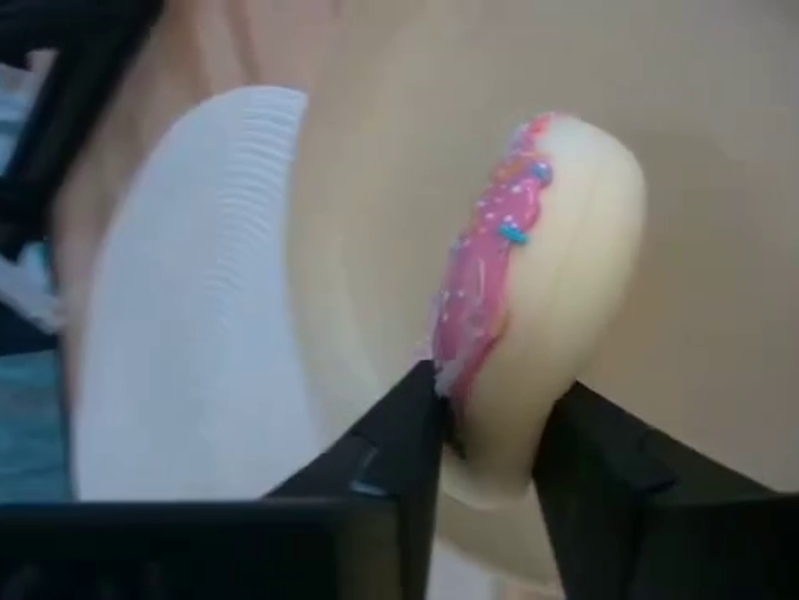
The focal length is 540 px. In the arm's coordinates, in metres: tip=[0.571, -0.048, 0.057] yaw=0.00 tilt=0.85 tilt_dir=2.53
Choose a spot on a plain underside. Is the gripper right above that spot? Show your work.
Plain underside: at (551, 392)
Spot straight below the gripper: (603, 377)
Gap right in the image ≈ 0.021 m (measured in the arm's xy plane; from this camera angle, the point appears left of the landing spot)
Gap up in the image ≈ 0.001 m
Image right, in the arm's axes = (cos(yaw), sin(yaw)) = (cos(0.00), sin(0.00)) = (1.000, 0.000)
Image up, in the arm's axes = (-sin(yaw), cos(yaw)) = (0.000, 1.000)
Move = gap right × image right + gap up × image up = 0.021 × (1.000, 0.000) + 0.001 × (0.000, 1.000) = (0.021, 0.001) m
Goal = tip + move = (0.571, -0.048) + (0.021, 0.001) = (0.592, -0.047) m
Distance to move = √(0.021² + 0.001²) = 0.021 m
Lined up (within 0.02 m)? 0.021 ≥ 0.02, so no
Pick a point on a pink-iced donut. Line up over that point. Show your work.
Pink-iced donut: at (535, 300)
Spot straight below the gripper: (603, 377)
Gap right in the image ≈ 0.023 m (measured in the arm's xy plane; from this camera angle, the point appears left of the landing spot)
Gap up in the image ≈ 0.015 m
Image right, in the arm's axes = (cos(yaw), sin(yaw)) = (cos(0.00), sin(0.00)) = (1.000, 0.000)
Image up, in the arm's axes = (-sin(yaw), cos(yaw)) = (0.000, 1.000)
Move = gap right × image right + gap up × image up = 0.023 × (1.000, 0.000) + 0.015 × (0.000, 1.000) = (0.023, 0.015) m
Goal = tip + move = (0.571, -0.048) + (0.023, 0.015) = (0.594, -0.033) m
Distance to move = √(0.023² + 0.015²) = 0.027 m
Lined up already (within 0.02 m)? 0.027 ≥ 0.02, so no
